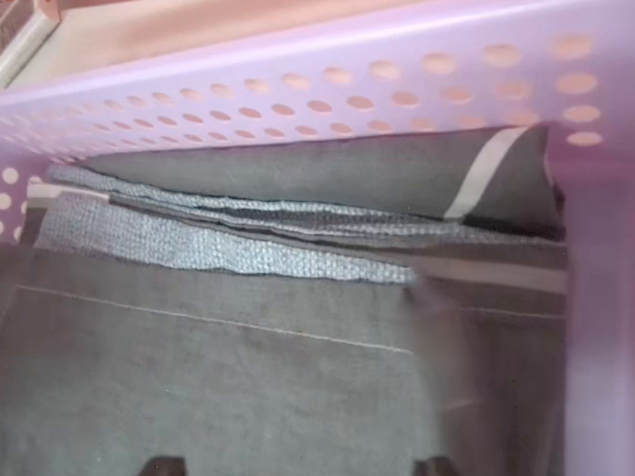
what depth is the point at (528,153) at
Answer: 155 millimetres.
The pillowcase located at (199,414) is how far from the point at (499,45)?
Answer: 162 millimetres.
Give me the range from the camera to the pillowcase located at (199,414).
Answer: 198 millimetres.
